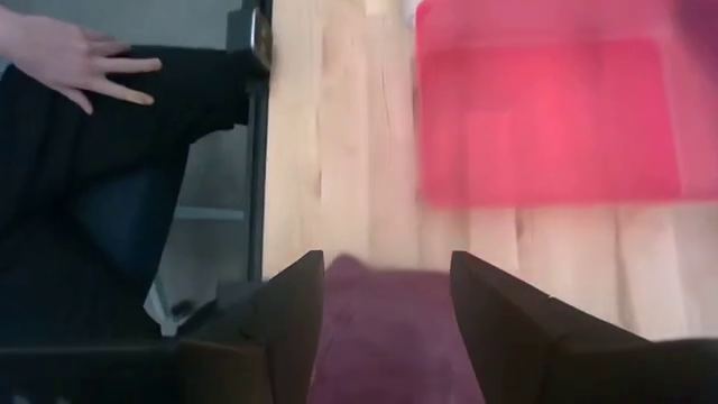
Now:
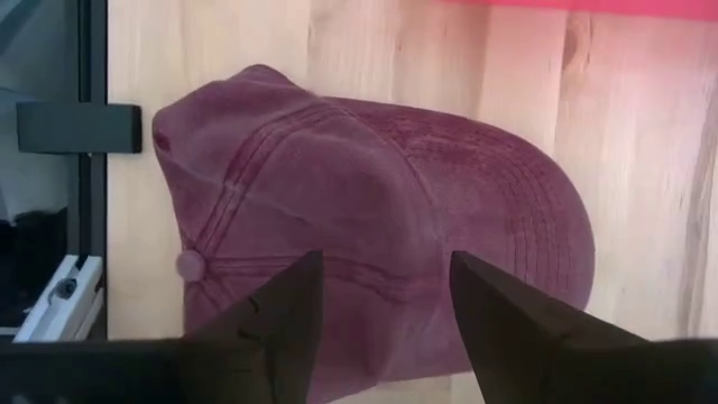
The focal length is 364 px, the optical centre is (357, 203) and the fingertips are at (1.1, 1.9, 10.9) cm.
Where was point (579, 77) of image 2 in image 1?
[529, 245]
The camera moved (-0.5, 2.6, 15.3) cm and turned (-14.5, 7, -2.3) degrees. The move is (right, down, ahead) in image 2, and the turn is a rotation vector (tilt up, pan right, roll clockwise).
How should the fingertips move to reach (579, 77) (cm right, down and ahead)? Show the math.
Same point in image 1: (529, 245)
Lens distortion: small
With the camera's turn undone = (529, 245) rotated by (14.5, -7, 2.3) degrees = (477, 158)
Shift in x = 477 - 579 = -102 px
Pixels from centre = 477 - 357 = 120 px
Depth = (focal length · move right - pixels from centre · move ahead) / shift = (364 · (-0.5) - 120 · 15.3) / (-102) = (-182 - 1836) / (-102) = -2018 / (-102) = 19.8 cm
Right of the camera = (x - centre x) · depth / focal length = (579 - 357) · 19.8 / 364 = 12.1 cm
Down from the camera = (y - centre y) · depth / focal length = (77 - 203) · 19.8 / 364 = -6.9 cm
Offset = (right, down, depth) - fingertips = (12.1, -6.9, 19.8) - (1.1, 1.9, 10.9) = (11.0, -8.8, 8.9) cm
Between the fingers? no
